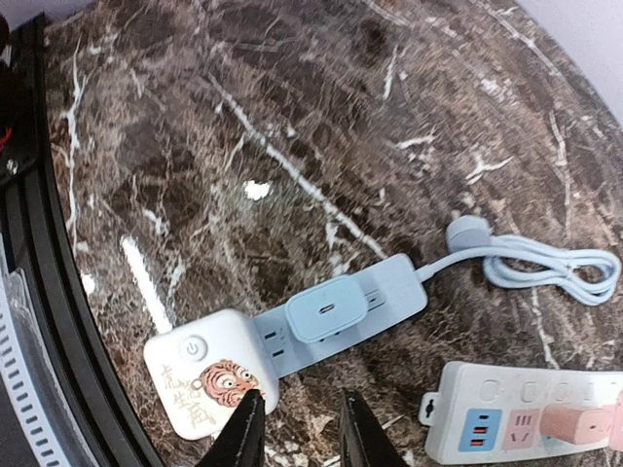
The z-distance from the camera to the spot at <60, 128> is 27 centimeters.
The z-distance from the camera to the spot at <569, 307> is 25 centimeters.
The z-distance from the camera to the spot at <346, 238> is 26 centimeters.
The z-distance from the camera to the spot at <71, 177> is 26 centimeters.
The z-distance from the camera to the spot at <467, 321> is 24 centimeters.
The z-distance from the camera to the spot at <516, 146> is 29 centimeters.
By my estimate, the spot at <411, 427> is 22 centimeters from the camera.
